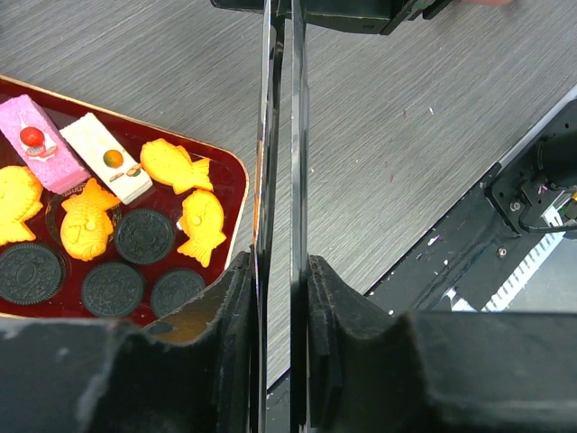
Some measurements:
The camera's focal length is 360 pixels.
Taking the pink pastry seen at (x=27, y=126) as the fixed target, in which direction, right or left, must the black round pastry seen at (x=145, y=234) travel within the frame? left
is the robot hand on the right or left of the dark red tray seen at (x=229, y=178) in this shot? right
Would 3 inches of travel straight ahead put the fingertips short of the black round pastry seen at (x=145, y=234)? yes
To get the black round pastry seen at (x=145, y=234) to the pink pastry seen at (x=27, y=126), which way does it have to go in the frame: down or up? up
